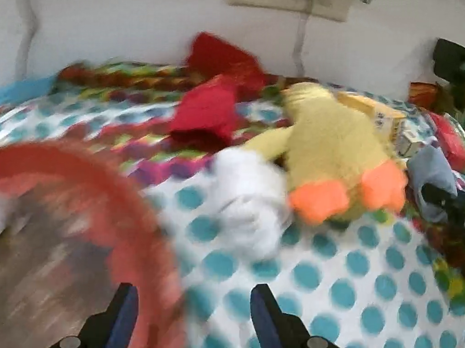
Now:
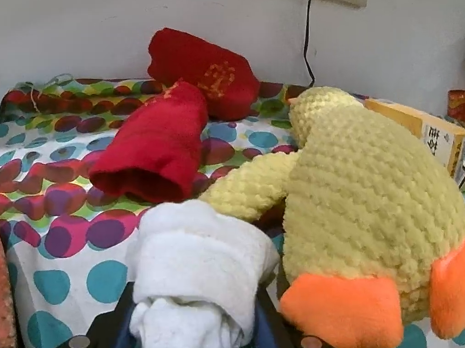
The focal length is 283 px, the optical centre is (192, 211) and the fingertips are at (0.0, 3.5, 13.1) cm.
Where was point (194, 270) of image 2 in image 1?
[250, 183]
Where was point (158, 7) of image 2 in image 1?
[192, 12]
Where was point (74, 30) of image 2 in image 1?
[126, 23]
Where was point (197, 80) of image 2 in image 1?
[226, 72]
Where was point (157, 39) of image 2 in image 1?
[196, 40]
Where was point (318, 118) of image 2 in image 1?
[303, 105]
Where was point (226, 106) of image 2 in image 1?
[244, 91]
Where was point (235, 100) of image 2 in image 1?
[250, 87]
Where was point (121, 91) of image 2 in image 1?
[161, 74]
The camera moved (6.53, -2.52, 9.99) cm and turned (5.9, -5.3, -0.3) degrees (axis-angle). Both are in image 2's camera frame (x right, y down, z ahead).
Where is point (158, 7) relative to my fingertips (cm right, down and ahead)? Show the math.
Same point in image 1: (192, 12)
Lens distortion: too large to triangulate
Estimated depth ≈ 21.5 cm
Right of the camera ≈ -3.2 cm
Down from the camera ≈ -19.3 cm
Offset = (right, down, depth) − fingertips = (-3.2, -19.3, 21.5) − (0.0, 3.5, 13.1) = (-3.2, -22.8, 8.4) cm
Is that point where the fingertips would close? no
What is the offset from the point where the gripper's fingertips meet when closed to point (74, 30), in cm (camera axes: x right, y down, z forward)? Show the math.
Same point in image 1: (126, 23)
Lens distortion: too large to triangulate
Estimated depth ≈ 22.4 cm
Right of the camera ≈ -11.9 cm
Down from the camera ≈ -18.2 cm
Offset = (right, down, depth) − fingertips = (-11.9, -18.2, 22.4) − (0.0, 3.5, 13.1) = (-11.9, -21.7, 9.3) cm
Is that point where the fingertips would close? no
